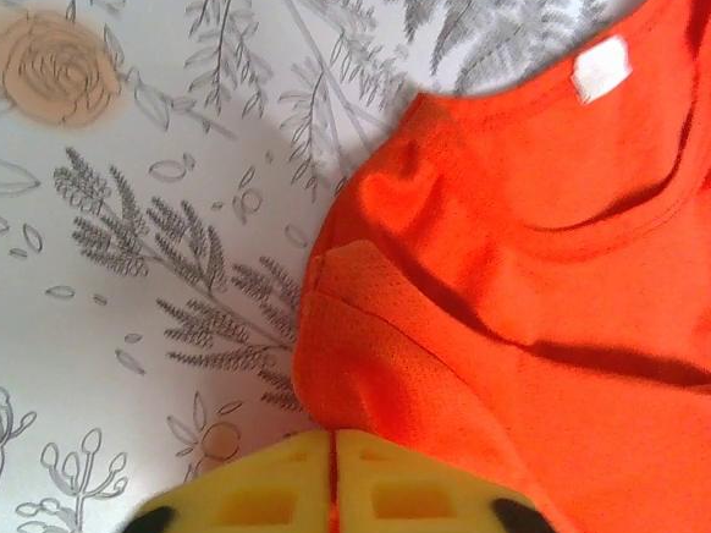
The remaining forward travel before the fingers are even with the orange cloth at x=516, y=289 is 7.8cm.
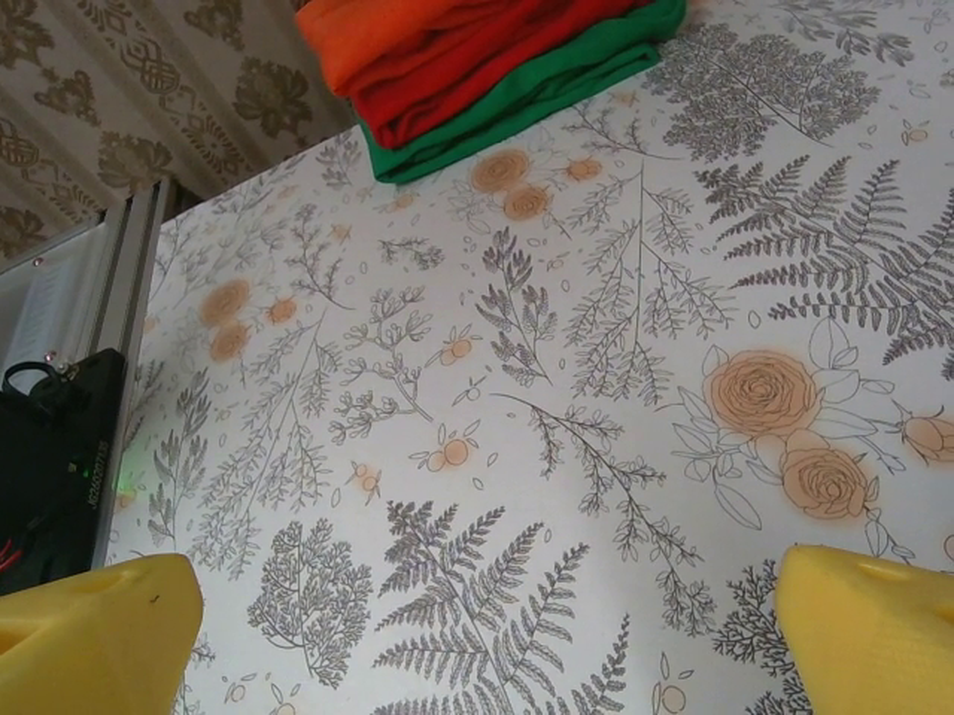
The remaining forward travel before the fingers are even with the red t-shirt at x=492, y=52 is 34.0cm.
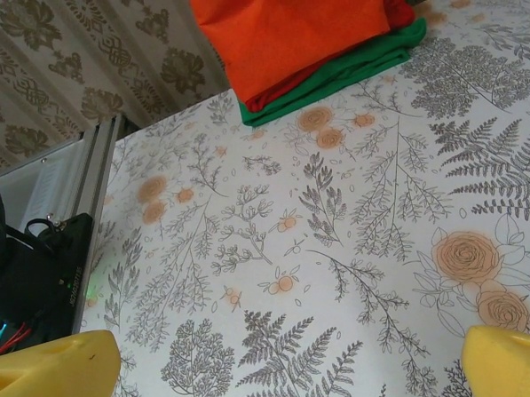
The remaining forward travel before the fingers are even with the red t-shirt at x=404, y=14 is 35.7cm.
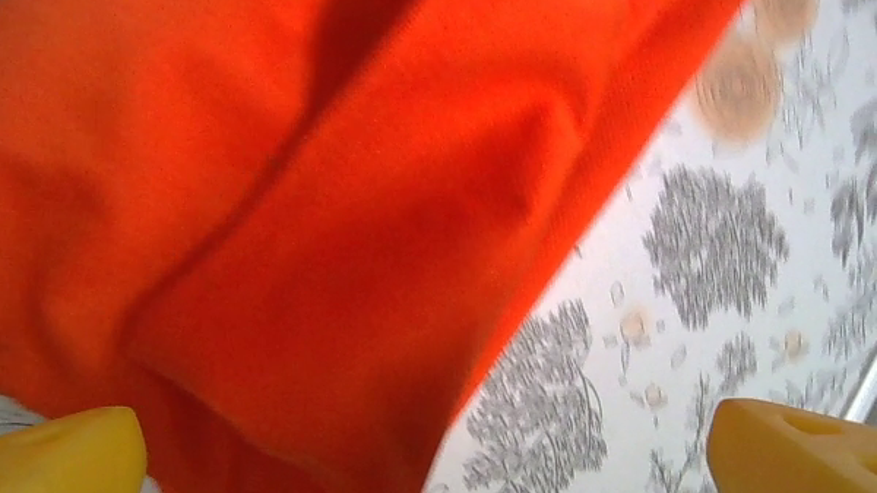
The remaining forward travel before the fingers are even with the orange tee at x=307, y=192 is 6.1cm.
